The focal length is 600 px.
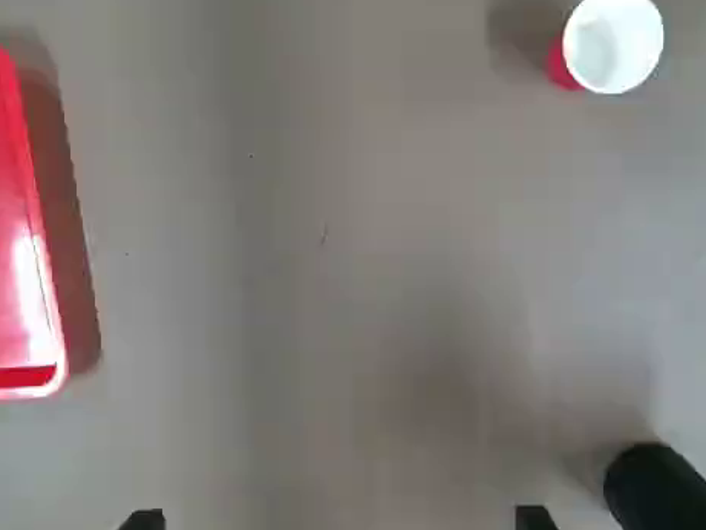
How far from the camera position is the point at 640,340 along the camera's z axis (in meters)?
0.57

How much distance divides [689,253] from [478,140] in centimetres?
23.3

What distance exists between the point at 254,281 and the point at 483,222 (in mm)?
228

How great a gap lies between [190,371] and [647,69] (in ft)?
1.61

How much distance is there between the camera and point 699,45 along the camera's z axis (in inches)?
20.79

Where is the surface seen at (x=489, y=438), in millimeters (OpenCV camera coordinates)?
(142, 181, 599)

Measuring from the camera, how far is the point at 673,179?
548mm

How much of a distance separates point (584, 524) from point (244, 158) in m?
0.52

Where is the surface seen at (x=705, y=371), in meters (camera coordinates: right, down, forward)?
(0.356, 0.107, 0.575)

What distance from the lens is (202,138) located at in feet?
1.86

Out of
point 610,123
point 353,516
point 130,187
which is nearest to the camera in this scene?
point 610,123

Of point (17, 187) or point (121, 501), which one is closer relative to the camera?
point (17, 187)

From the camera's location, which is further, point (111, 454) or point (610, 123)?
point (111, 454)

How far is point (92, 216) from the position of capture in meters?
0.58

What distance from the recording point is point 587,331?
0.57 metres

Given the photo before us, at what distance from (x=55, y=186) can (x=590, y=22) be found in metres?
0.52

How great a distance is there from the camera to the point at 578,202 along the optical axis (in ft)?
1.82

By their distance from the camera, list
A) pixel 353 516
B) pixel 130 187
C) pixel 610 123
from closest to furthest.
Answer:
pixel 610 123 → pixel 130 187 → pixel 353 516

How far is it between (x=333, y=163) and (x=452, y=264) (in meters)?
0.15

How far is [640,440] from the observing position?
1.937ft

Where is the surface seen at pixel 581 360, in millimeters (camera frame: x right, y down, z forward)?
(229, 96, 580)

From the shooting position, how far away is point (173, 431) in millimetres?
617

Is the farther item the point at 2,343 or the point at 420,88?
the point at 2,343
